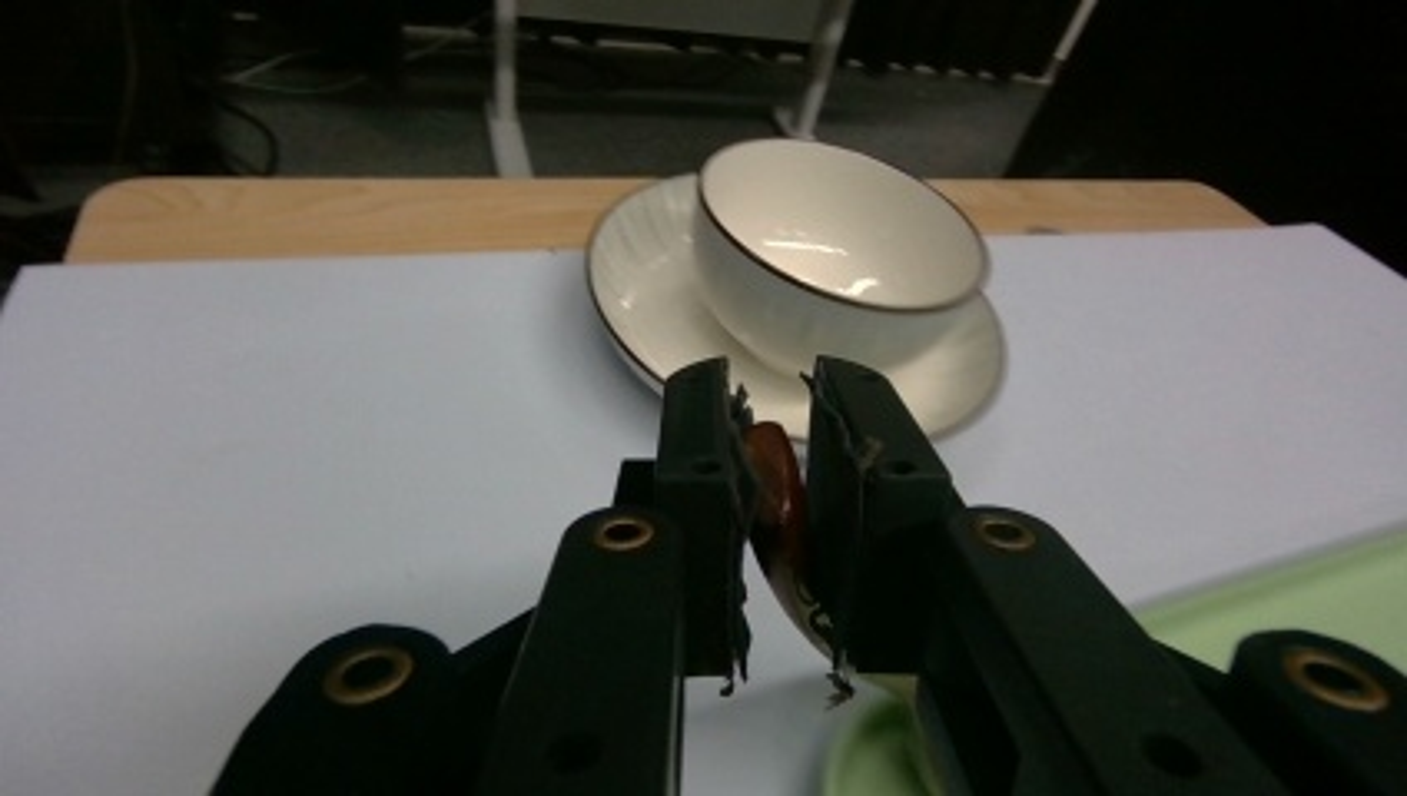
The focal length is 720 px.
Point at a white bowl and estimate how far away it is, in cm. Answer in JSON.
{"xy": [841, 253], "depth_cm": 31.9}
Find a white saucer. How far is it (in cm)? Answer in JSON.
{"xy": [662, 323], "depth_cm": 30.9}
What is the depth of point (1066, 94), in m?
1.402
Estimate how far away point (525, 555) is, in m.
0.229
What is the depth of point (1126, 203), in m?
0.559
